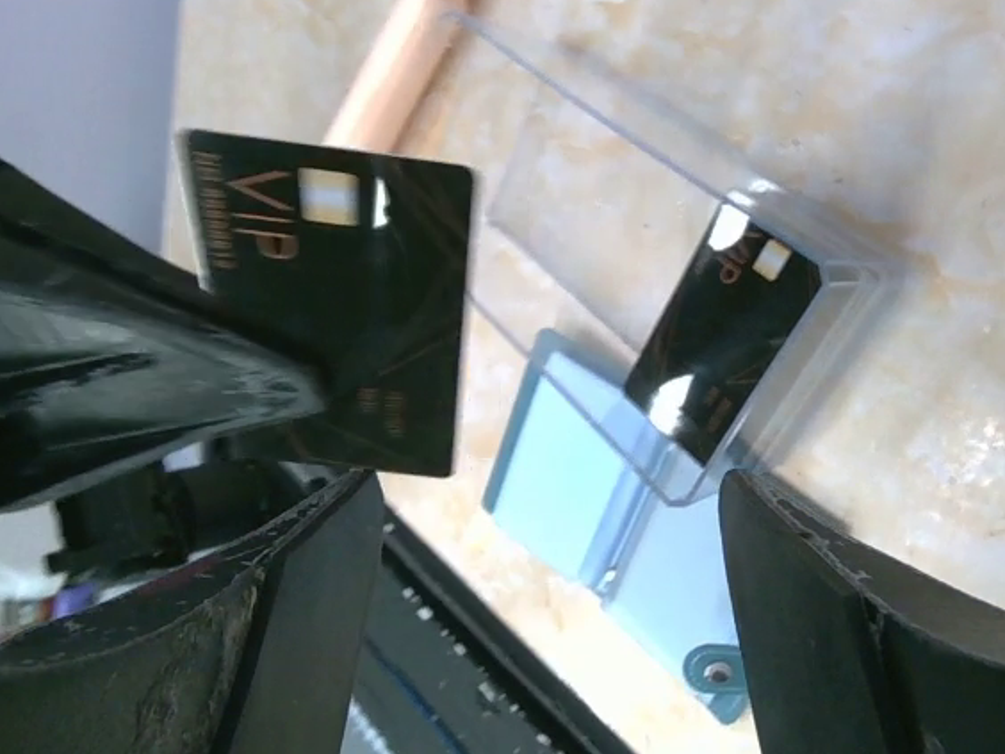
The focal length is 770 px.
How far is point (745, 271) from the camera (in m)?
0.251
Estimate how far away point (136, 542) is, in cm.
48.0
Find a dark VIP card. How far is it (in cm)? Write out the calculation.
Position in the image: (332, 225)
Endpoints: (217, 295), (462, 315)
Span in the image = sqrt((462 - 217)**2 + (315 - 295)**2) = 246 px
Physical span ~ 5.1 cm
Depth = focal length * physical span / span in the image = 770 * 5.1 / 246 = 16.0 cm
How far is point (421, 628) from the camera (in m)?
0.469
